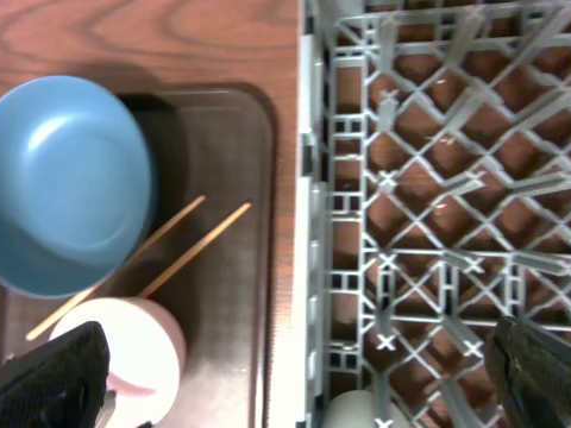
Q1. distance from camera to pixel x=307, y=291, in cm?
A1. That's 25.1 cm.

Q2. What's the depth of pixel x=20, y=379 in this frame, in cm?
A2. It's 6.7 cm away.

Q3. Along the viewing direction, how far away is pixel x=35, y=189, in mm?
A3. Depth: 405 mm.

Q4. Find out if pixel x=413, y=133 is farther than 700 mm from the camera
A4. No.

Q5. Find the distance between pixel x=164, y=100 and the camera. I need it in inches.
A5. Estimated at 14.9 in.

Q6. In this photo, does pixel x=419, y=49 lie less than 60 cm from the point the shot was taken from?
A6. Yes.

